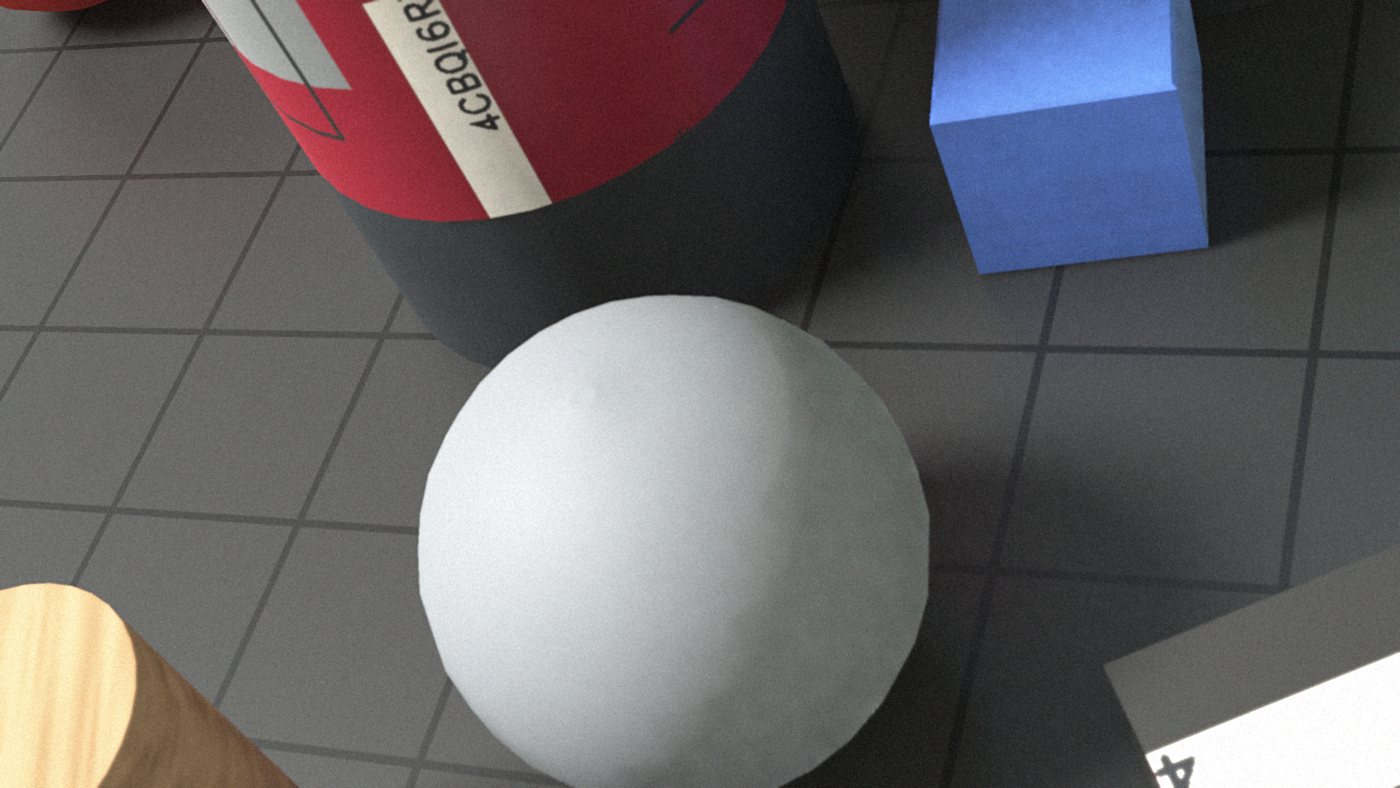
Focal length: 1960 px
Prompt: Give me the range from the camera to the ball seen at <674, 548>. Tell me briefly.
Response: 22.4 cm, roughly.

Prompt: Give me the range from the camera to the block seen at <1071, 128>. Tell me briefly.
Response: 28.4 cm, roughly.

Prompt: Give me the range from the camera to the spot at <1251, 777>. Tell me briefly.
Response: 22.9 cm, roughly.

